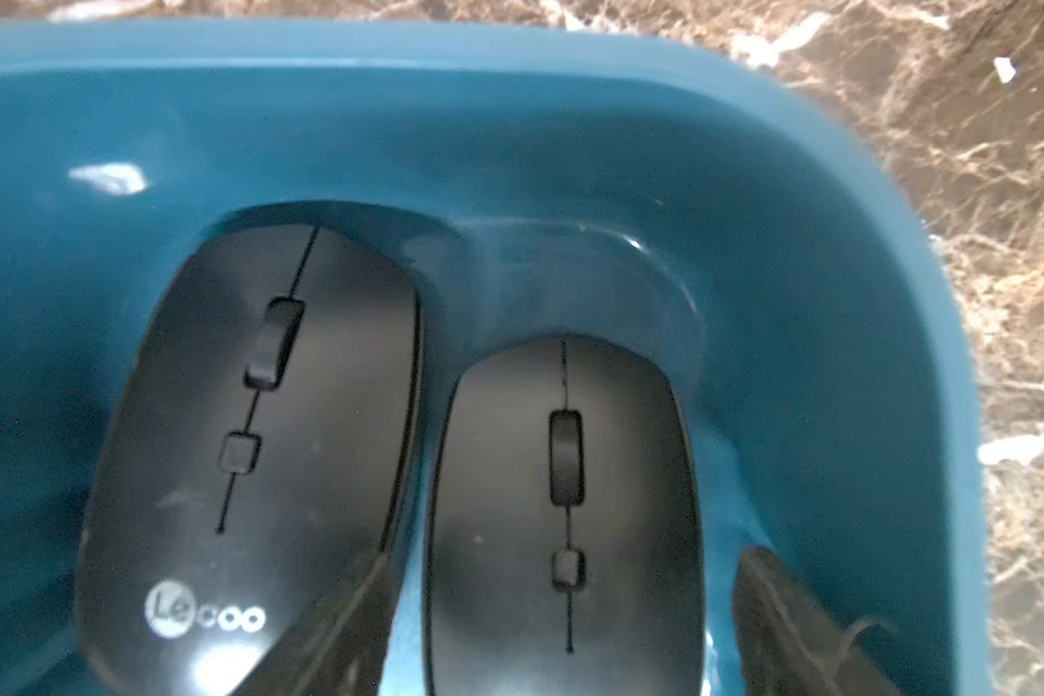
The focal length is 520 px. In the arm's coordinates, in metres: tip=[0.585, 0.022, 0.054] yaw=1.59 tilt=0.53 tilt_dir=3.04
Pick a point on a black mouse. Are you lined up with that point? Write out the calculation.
Black mouse: at (567, 524)
Going straight down, the gripper lands at: (563, 579)
Error right in the picture ≈ 0.000 m
Error up in the picture ≈ 0.009 m
Picture right, in the arm's axes = (cos(yaw), sin(yaw)) = (cos(1.59), sin(1.59)) = (-0.019, 1.000)
Picture up, in the arm's axes = (-sin(yaw), cos(yaw)) = (-1.000, -0.019)
Move = error right × picture right + error up × picture up = 0.000 × (-0.019, 1.000) + 0.009 × (-1.000, -0.019) = (-0.009, 0.000) m
New position = tip + move = (0.585, 0.022) + (-0.009, 0.000) = (0.576, 0.022) m
Length of the move = √((-0.009)² + 0.000²) = 0.009 m
Lined up (within 0.02 m)? 0.009 < 0.02, so yes
